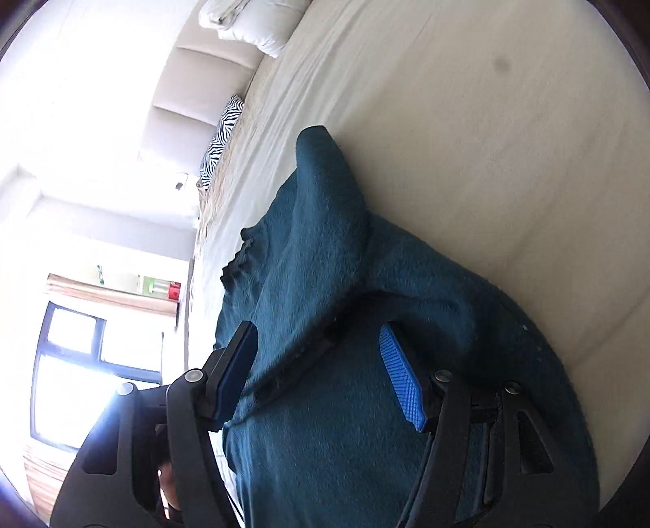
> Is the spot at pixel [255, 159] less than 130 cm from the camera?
Yep.
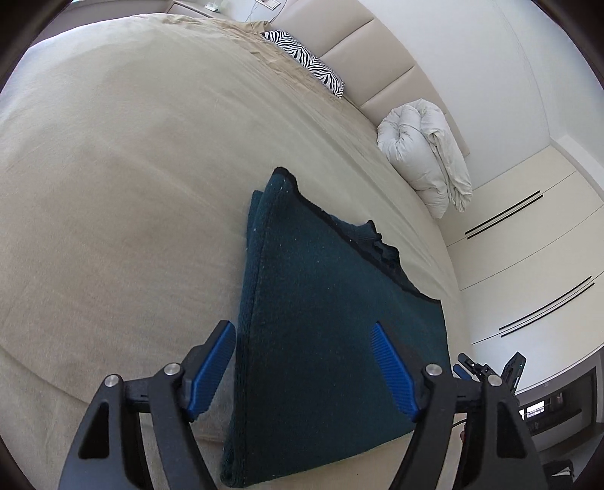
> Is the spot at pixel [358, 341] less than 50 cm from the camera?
Yep.
